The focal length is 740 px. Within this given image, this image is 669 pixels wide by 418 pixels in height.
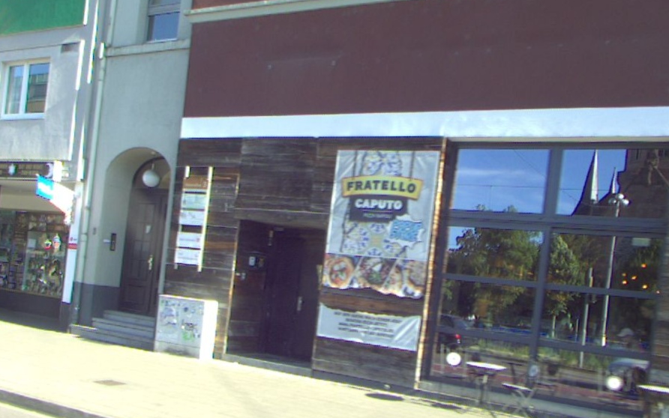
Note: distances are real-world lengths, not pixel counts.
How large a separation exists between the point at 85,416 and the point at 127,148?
854cm

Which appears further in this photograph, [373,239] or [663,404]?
[373,239]

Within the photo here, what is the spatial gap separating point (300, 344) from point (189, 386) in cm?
399

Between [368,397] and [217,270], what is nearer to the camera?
[368,397]

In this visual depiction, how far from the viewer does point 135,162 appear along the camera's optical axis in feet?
51.8

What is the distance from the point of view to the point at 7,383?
881 centimetres

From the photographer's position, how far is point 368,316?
1183 centimetres

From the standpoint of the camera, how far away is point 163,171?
1674 cm

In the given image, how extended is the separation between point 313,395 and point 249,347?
3.53m

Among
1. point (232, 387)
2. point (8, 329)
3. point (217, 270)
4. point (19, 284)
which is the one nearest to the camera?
point (232, 387)

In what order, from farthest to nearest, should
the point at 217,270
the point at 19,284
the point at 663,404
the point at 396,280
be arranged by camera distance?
the point at 19,284
the point at 217,270
the point at 396,280
the point at 663,404

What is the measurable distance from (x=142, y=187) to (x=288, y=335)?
5195 mm

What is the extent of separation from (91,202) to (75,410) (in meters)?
8.51

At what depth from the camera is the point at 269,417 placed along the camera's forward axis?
28.0 ft

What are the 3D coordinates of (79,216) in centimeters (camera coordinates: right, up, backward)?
(-547, -16, -1573)

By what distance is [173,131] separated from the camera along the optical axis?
14624 millimetres

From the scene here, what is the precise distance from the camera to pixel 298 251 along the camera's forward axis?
14070 mm

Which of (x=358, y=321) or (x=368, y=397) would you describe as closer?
(x=368, y=397)

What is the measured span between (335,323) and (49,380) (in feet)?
15.3

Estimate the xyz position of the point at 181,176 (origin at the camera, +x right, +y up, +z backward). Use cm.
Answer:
(-292, 58, -1416)

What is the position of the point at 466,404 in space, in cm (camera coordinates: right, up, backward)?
(196, -280, -1085)

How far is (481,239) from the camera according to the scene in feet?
52.3

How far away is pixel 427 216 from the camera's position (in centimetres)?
1160
